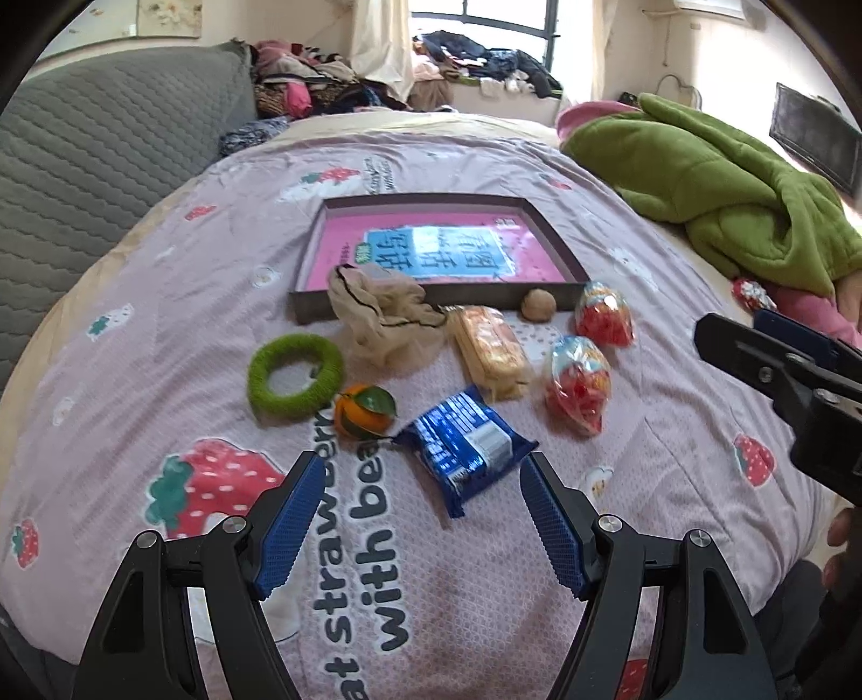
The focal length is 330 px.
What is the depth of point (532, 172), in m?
0.590
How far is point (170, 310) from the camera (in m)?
0.292
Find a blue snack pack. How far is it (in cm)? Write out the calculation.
Location: (462, 441)
Endpoints: (429, 410), (495, 481)
Size in the image = √((495 − 429)² + (481 − 410)²) = 97 px
True size ≈ 5.8 cm
Depth = focal length × true size ÷ size in the image = 330 × 5.8 ÷ 97 = 19.7 cm
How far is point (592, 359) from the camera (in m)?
0.205
